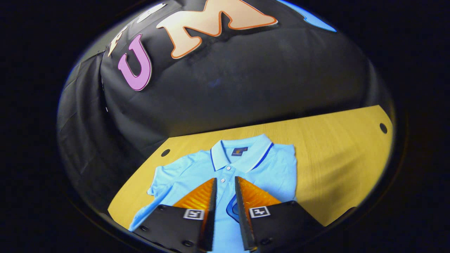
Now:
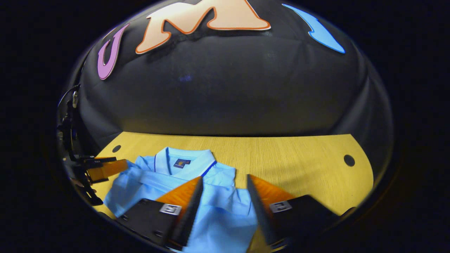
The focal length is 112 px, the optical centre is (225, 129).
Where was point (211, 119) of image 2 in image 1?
[259, 107]
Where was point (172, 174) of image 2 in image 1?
[231, 162]
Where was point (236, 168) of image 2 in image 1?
[294, 145]
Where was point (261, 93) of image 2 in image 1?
[295, 76]
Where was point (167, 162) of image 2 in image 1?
[224, 152]
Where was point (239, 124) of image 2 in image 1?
[285, 107]
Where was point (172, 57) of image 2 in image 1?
[208, 58]
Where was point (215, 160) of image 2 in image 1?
[272, 142]
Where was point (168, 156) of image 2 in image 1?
[224, 147]
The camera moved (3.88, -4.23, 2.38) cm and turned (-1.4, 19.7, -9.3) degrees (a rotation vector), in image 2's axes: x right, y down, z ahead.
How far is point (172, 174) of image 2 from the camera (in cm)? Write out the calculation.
In image 1: (231, 162)
Lens distortion: too large to triangulate
Depth by eye ≈ 23.5 cm
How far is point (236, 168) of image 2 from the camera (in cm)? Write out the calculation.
In image 1: (294, 145)
Lens distortion: too large to triangulate
Depth by eye ≈ 22.7 cm
